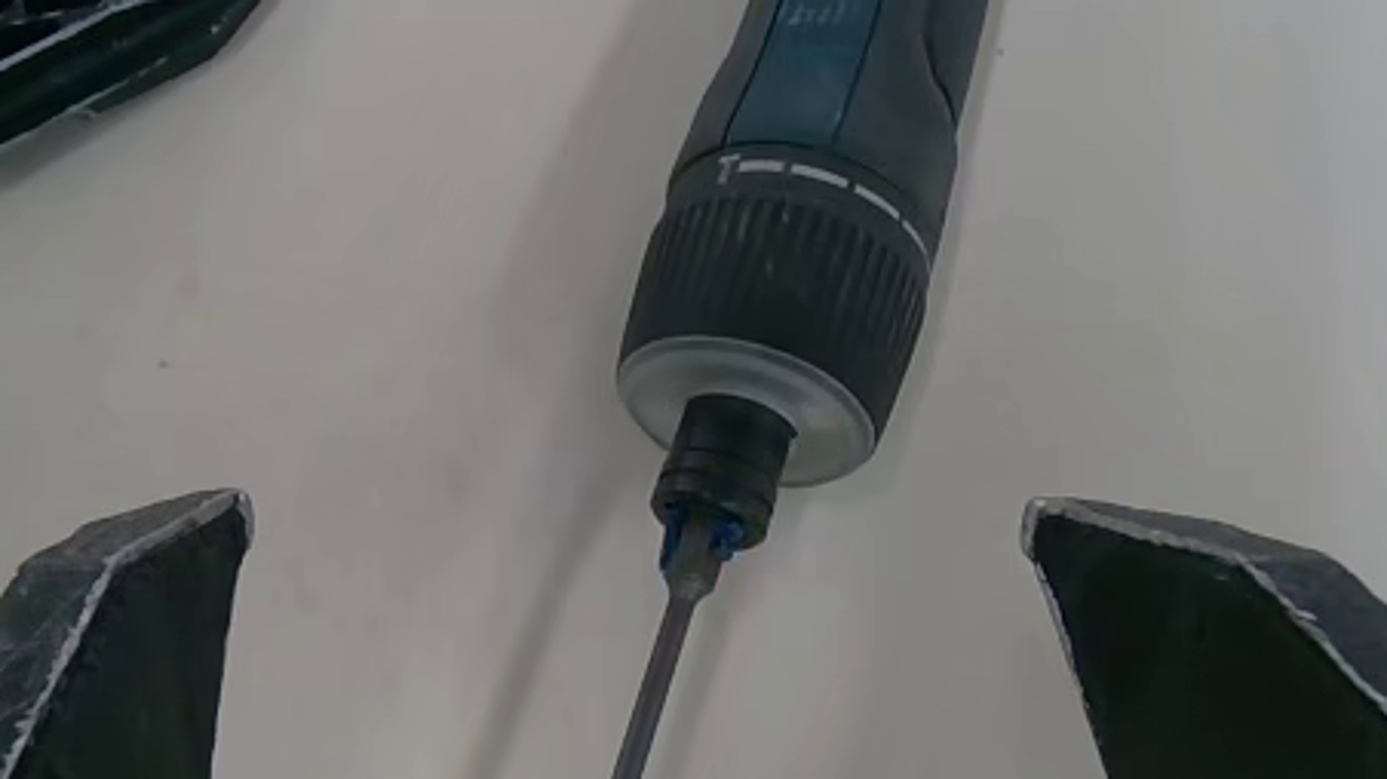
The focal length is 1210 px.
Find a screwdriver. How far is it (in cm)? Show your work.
Location: (784, 286)
Edge pixels: (632, 303), (894, 390)
Apparent size = √((894 − 632)² + (390 − 303)²) = 276 px
Real size ≈ 3.2 cm
Depth = focal length × real size / apparent size = 1210 × 3.2 / 276 = 14.0 cm
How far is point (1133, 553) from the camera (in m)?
0.086
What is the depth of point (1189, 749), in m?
0.080
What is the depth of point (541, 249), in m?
0.178
